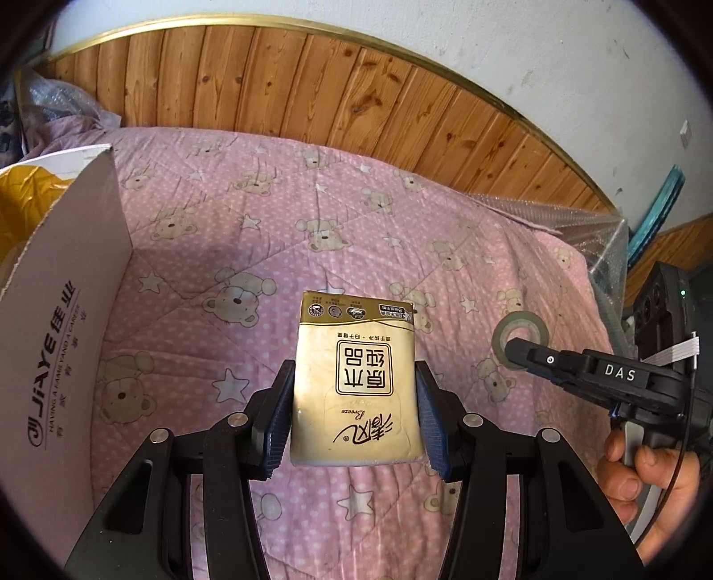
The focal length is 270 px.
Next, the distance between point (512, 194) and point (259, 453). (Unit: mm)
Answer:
They're about 681 mm apart.
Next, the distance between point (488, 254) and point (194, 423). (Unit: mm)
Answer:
They're about 462 mm apart.
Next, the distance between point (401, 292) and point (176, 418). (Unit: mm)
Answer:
They're about 246 mm apart.
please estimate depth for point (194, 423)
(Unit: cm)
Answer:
About 15 cm from the camera.
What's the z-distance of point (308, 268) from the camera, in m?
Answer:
Looks like 0.27 m.
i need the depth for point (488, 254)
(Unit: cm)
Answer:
Roughly 42 cm from the viewpoint.
